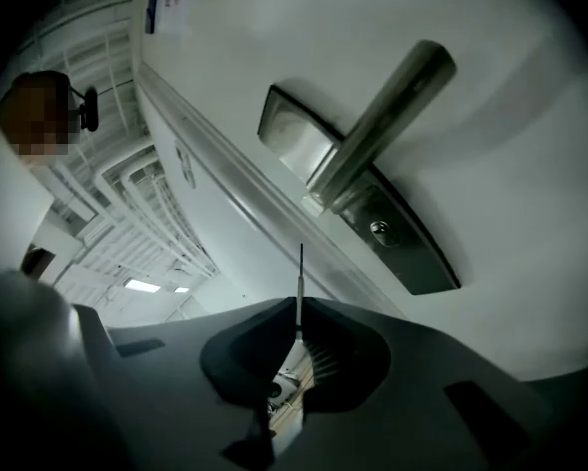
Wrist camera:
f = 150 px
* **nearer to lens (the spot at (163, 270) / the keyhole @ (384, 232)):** The keyhole @ (384, 232).
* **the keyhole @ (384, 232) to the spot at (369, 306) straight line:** 20.2 cm.
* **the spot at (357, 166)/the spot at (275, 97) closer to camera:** The spot at (357, 166).
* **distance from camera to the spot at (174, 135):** 31.7 cm.
